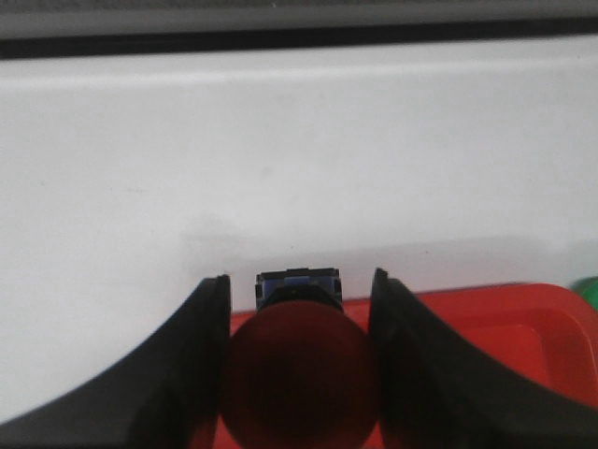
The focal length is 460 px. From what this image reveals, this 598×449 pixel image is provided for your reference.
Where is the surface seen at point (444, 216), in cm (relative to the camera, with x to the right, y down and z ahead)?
(9.4, 0.8, 29.8)

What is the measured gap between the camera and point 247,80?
0.31 meters

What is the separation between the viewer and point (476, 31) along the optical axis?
328mm

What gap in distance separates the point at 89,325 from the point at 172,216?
77 mm

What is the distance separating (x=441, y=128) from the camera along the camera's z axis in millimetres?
312

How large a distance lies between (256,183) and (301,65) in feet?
0.29

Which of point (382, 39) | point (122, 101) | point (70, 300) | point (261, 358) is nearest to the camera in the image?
point (261, 358)

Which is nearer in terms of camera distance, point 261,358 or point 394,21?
point 261,358

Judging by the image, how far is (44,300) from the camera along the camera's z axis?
0.871 feet

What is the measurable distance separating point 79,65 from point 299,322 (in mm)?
270

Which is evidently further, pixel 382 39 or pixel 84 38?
pixel 382 39

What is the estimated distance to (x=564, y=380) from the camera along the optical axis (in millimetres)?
270

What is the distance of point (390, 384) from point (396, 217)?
0.666ft

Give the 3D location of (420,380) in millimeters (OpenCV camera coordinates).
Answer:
(21, 31, 81)

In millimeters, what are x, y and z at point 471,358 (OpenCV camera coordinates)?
(30, 27, 79)

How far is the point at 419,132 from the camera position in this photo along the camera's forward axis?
1.017 ft

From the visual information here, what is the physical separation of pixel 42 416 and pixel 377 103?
11.07 inches

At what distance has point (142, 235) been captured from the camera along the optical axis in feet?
0.91

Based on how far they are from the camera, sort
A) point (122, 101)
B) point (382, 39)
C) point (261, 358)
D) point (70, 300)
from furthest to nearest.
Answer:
1. point (382, 39)
2. point (122, 101)
3. point (70, 300)
4. point (261, 358)

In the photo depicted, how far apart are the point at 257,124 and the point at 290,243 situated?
0.266 feet

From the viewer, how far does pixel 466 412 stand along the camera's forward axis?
6.5cm

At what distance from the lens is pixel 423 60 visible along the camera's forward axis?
32.2 centimetres

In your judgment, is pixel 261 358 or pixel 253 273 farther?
pixel 253 273
